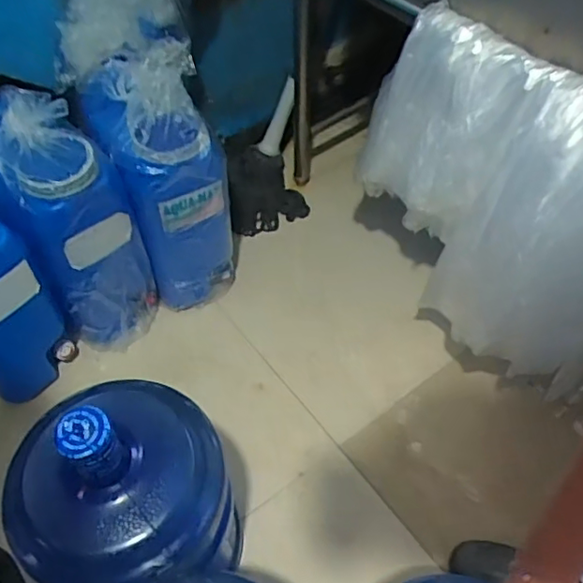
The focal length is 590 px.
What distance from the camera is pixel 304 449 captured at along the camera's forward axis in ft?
3.533

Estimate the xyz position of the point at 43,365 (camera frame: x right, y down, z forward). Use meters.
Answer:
(-0.460, 0.136, 1.101)

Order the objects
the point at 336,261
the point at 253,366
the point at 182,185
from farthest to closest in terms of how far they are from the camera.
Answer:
the point at 336,261, the point at 253,366, the point at 182,185

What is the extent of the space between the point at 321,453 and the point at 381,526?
0.527 ft

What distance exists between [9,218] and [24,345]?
0.227m

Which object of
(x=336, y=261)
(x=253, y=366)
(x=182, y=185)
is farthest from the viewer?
(x=336, y=261)

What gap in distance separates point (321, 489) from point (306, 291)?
0.462 metres

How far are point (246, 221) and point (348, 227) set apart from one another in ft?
0.801

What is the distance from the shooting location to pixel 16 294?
3.163 ft

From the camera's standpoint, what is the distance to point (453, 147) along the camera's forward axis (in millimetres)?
925

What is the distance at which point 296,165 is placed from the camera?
150.8 cm

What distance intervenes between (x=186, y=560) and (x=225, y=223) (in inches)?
25.57

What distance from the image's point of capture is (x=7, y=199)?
36.99 inches

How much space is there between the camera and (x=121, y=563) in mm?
635

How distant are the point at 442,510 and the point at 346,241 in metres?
0.649

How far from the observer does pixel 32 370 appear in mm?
1086

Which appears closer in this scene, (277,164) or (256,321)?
(256,321)

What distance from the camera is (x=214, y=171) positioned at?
1.016m

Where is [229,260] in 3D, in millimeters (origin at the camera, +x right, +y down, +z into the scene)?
(-131, -66, 1252)

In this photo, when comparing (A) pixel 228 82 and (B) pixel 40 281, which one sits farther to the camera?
(A) pixel 228 82

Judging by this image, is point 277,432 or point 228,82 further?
point 228,82

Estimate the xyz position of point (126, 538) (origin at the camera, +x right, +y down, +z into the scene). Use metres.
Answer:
(-0.178, 0.266, 0.640)

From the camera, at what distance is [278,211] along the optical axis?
141.9cm
